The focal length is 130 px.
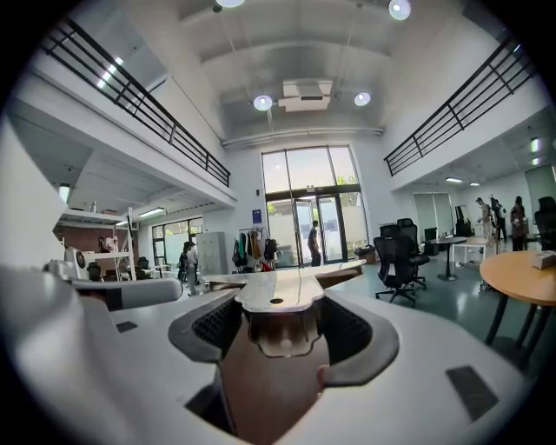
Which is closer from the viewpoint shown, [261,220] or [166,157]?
[166,157]

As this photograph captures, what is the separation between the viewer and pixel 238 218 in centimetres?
425.7

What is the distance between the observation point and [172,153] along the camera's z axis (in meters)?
1.658

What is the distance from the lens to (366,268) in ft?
10.732

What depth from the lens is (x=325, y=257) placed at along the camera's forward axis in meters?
4.299

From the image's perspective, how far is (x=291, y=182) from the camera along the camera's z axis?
452.7 cm

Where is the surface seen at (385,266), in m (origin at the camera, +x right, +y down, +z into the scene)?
(1.428, 0.561, 1.483)

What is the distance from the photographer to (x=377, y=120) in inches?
142.13

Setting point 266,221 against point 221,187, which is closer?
point 221,187

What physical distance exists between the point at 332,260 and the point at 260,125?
5614 mm

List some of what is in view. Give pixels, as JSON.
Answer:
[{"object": "clip", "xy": [276, 290]}]

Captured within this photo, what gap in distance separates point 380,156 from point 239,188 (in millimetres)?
5544

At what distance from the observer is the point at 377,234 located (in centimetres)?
394.8

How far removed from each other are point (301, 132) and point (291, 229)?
135.63 inches

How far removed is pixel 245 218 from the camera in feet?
13.920

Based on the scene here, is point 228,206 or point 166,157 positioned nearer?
point 166,157

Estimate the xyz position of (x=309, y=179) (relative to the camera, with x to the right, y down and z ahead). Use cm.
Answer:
(101.6, -165.7, 449.4)

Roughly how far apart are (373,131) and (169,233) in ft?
30.654
